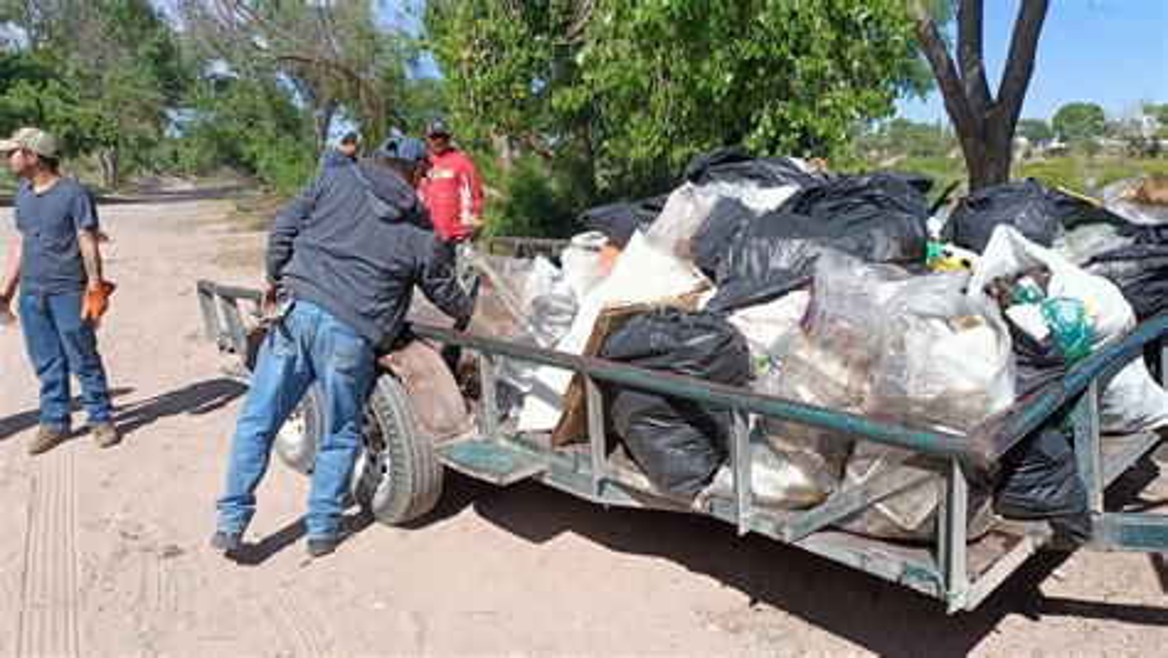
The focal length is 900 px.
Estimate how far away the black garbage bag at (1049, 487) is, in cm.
259.0
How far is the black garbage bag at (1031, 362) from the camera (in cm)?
260.5
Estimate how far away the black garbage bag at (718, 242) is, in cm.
396.7
